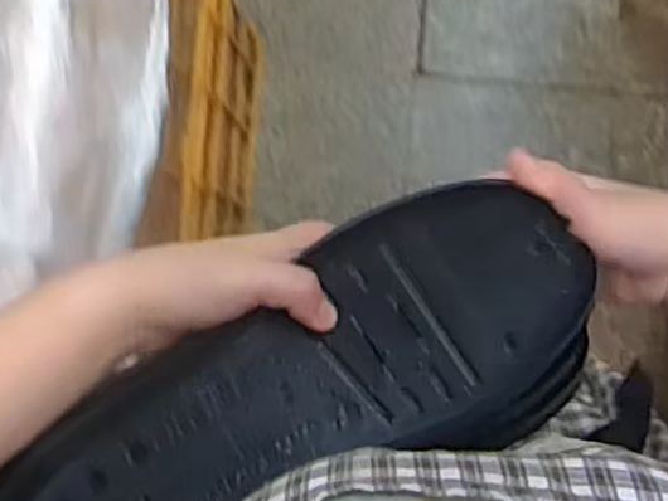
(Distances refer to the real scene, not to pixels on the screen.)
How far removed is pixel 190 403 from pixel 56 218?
0.273 meters

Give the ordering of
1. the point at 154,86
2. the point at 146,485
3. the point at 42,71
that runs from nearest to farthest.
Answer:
the point at 146,485 → the point at 42,71 → the point at 154,86

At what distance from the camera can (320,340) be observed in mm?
433

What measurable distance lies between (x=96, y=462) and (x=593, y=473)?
0.245m

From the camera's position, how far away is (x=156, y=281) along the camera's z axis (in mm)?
407

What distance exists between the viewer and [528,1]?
141.0cm

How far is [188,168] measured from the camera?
1083 mm

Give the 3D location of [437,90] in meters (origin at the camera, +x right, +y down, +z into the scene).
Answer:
(0.170, -0.261, 1.430)

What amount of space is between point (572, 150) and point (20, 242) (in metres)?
0.988

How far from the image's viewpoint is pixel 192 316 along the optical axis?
41.3 centimetres

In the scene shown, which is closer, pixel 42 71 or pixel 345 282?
pixel 345 282

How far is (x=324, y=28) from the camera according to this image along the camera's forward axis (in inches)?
57.29

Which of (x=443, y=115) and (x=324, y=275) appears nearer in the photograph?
(x=324, y=275)

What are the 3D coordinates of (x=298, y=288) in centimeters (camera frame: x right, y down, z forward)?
(-1.7, 1.8, 41.6)

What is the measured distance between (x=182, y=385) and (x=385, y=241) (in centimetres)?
12.2

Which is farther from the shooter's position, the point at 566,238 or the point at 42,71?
the point at 42,71

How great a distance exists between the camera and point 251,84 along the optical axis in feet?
4.610

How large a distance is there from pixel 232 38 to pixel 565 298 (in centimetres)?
95.0

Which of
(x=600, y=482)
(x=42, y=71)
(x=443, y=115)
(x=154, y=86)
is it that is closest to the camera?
(x=600, y=482)

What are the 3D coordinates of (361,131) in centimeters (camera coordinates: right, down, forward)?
(4.6, -19.5, 145.2)

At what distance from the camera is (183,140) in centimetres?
106.0

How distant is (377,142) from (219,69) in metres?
0.352

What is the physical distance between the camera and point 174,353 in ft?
1.450
